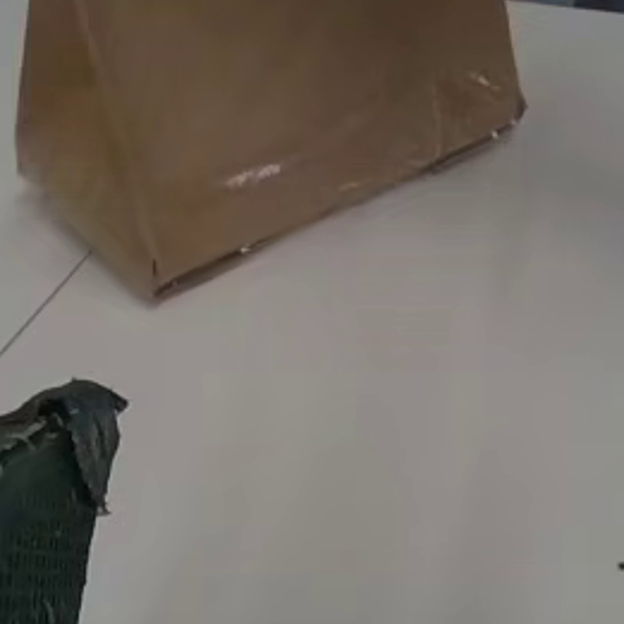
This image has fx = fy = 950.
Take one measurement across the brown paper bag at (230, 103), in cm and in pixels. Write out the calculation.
Actual size ≈ 22.0 cm
Opposite edges: (20, 144), (511, 49)
Size in pixels = √((511 - 20)² + (144 - 49)²) = 500 px
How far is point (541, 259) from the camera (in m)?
0.392
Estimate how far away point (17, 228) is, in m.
0.413
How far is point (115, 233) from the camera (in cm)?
36.9
